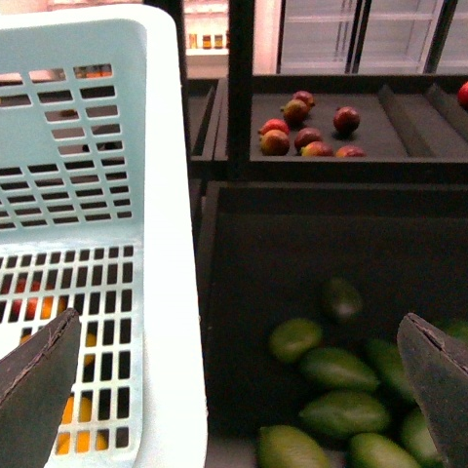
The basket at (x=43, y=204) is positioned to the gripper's left.
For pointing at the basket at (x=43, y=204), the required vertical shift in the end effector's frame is down.
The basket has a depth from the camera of 13 inches.
